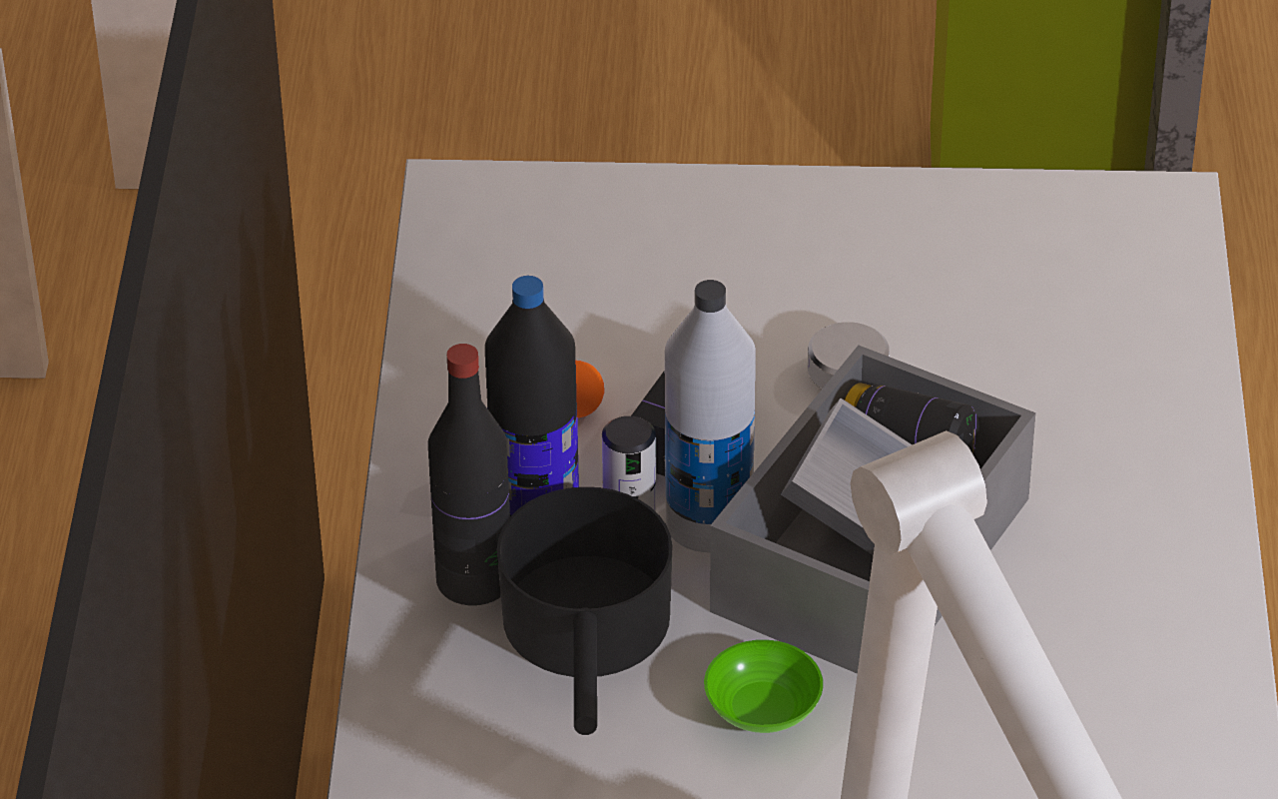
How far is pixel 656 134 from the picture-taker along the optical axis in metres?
5.49

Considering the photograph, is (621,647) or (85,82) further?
(85,82)

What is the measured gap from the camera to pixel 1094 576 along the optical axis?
3.89 m

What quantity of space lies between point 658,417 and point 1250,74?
6.166 ft

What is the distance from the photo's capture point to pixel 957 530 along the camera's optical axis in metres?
3.09

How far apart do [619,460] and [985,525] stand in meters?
0.37

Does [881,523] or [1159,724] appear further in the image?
[1159,724]

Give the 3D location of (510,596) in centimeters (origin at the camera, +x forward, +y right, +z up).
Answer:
(377.3, -12.3, -19.0)

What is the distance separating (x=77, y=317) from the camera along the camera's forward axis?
205.29 inches

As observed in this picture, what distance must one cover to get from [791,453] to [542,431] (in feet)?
0.82

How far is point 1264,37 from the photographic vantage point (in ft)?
18.49

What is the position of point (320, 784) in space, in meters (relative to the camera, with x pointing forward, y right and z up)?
(4.606, -0.374, -0.452)

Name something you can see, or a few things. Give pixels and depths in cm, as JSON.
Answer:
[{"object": "bottle", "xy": [467, 486], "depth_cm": 375.7}]

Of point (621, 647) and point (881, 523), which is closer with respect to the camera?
point (881, 523)

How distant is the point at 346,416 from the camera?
199.52 inches

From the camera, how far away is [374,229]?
5.34 meters

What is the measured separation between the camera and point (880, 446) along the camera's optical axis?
12.612ft

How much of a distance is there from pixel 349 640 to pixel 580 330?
19.82 inches
